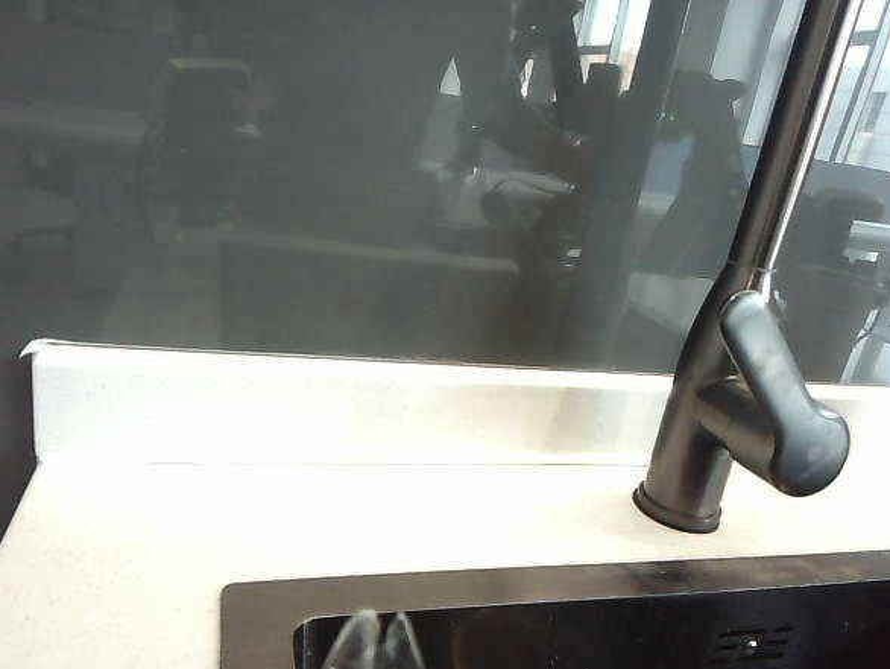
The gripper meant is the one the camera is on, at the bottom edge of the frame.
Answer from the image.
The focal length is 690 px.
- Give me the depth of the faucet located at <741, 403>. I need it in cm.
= 32.0
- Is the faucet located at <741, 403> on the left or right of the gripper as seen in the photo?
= right
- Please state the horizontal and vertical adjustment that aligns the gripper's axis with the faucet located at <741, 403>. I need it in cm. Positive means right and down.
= (14.3, 9.1)
